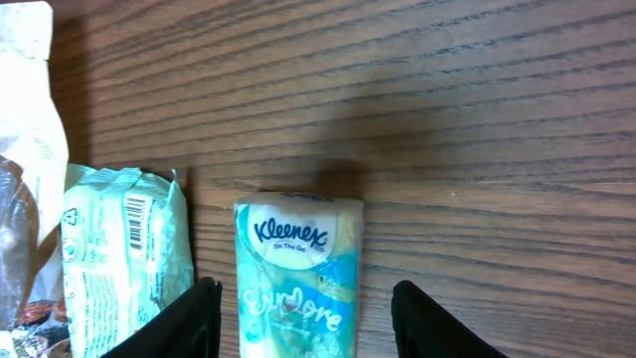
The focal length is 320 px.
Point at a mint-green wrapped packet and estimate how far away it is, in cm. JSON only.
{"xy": [125, 260], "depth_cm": 15.6}
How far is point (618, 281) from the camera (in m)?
0.126
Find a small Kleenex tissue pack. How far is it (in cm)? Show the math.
Location: (297, 268)
Endpoints: (237, 274), (358, 274)
Apparent size = 358 − 237 = 121 px
Actual size ≈ 4.9 cm
Depth = focal length × actual size ÷ apparent size = 320 × 4.9 ÷ 121 = 13.0 cm
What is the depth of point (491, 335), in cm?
14.1
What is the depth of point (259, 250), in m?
0.127
